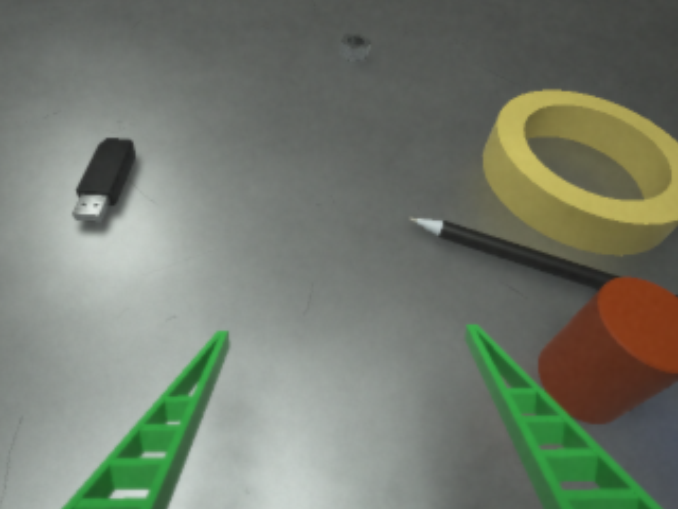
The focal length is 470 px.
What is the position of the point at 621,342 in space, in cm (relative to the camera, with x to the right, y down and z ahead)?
(8.6, 2.6, 14.9)

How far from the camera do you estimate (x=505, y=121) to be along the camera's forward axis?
251mm

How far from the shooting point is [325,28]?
339 mm

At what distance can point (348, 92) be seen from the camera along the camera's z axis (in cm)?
29.3

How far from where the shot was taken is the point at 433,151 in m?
0.266

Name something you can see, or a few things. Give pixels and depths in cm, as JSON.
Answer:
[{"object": "plug", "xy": [104, 179], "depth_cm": 21.4}, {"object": "cylinder", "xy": [621, 350], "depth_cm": 14.9}, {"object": "pen", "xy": [551, 264], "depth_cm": 21.7}]

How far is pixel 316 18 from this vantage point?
34.7cm

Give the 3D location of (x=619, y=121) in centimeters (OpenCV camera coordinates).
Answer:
(16.2, -7.7, 26.5)

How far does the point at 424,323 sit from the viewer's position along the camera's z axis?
201 mm

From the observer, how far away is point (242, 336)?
0.188m

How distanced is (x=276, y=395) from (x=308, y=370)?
0.015 metres

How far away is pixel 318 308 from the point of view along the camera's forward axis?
0.199 meters
